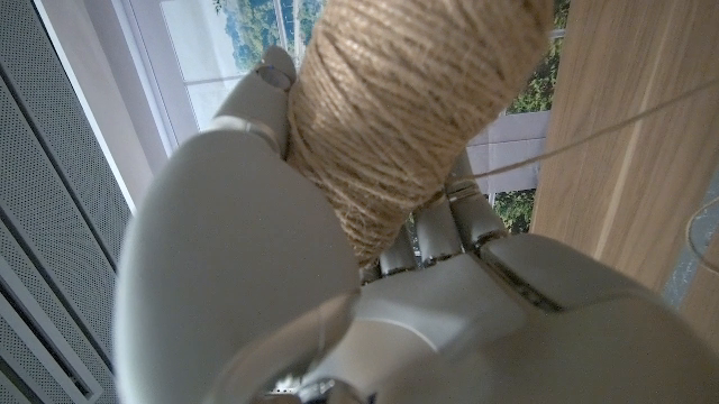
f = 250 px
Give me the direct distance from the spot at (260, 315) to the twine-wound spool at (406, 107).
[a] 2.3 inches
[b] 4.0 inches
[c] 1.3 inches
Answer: a
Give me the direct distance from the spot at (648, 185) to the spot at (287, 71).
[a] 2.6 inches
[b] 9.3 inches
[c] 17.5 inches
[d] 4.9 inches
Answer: c
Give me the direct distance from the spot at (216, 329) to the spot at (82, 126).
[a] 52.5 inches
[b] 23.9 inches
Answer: a
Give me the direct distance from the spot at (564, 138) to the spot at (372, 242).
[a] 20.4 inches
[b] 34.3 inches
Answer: a
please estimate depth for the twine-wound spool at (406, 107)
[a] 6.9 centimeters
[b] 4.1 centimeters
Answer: a
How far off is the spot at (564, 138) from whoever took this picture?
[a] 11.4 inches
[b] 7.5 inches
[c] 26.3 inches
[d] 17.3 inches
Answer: d
